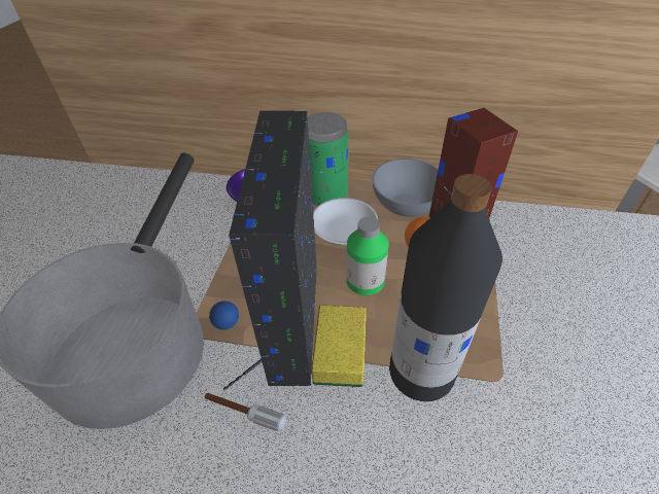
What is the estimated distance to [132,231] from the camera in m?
0.777

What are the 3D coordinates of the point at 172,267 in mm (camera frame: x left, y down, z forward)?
(199, 26, 577)

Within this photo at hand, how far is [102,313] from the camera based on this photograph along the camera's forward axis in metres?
0.651

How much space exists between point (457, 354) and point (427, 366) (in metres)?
0.037

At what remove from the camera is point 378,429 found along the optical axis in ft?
1.737

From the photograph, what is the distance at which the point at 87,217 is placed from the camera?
2.634ft

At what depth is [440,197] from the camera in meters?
0.694

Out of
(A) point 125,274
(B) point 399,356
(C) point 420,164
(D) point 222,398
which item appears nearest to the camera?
(B) point 399,356

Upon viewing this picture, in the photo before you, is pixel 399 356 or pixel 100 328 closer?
pixel 399 356

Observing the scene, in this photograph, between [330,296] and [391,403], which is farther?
[330,296]

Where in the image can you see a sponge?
(339, 346)

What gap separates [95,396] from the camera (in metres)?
0.479

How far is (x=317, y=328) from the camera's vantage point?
582 mm

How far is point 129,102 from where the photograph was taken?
3.756ft

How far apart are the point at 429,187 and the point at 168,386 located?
1.776 feet

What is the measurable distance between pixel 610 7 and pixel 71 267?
101.4cm

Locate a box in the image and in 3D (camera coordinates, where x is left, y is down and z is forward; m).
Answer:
(278, 245), at (0.042, -0.001, 0.379)

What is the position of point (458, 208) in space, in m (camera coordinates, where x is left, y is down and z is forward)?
(-0.108, -0.032, 0.357)

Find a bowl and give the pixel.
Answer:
(340, 218)

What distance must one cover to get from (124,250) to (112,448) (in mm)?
240
